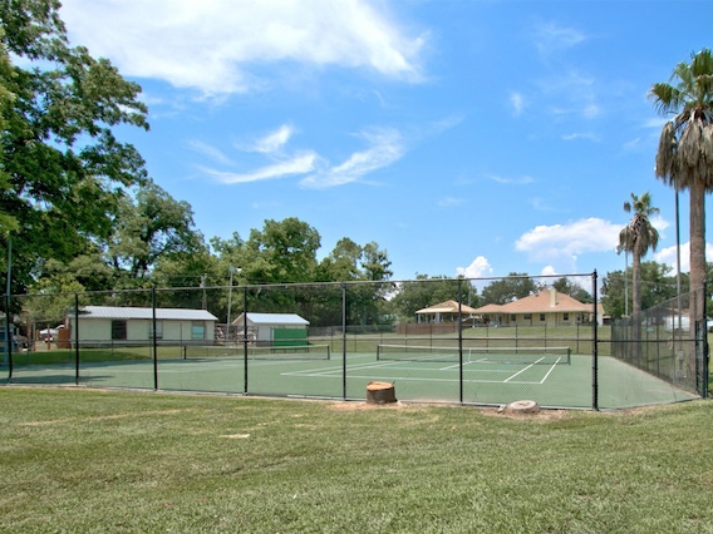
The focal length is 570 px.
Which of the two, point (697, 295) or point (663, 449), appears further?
point (697, 295)

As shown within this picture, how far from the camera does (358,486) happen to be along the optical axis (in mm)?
5634

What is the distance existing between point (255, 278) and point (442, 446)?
174ft

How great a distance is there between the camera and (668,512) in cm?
458

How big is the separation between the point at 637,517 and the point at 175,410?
8914mm

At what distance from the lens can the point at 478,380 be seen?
18.3 m

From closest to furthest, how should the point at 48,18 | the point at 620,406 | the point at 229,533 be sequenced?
1. the point at 229,533
2. the point at 620,406
3. the point at 48,18

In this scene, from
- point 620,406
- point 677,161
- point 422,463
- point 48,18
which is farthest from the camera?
point 48,18

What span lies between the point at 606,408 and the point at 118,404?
9833 millimetres

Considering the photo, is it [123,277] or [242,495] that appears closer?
[242,495]

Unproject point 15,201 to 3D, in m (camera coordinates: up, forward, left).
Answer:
(2.63, 23.04, 13.60)

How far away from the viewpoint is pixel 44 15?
84.2 feet

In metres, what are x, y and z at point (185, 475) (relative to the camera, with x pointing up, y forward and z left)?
(-2.32, 6.37, 1.90)

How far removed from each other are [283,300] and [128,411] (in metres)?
7.05

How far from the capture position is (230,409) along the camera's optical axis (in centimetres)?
1135

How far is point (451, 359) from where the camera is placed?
96.6 feet

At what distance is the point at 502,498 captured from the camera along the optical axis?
5.06 metres

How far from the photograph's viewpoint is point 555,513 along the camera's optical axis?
4.62m

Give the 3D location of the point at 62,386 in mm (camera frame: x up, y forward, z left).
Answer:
(-3284, 15776, 8058)

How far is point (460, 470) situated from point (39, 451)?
5532 mm

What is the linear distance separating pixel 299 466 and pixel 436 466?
62.6 inches

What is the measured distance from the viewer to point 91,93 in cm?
2629
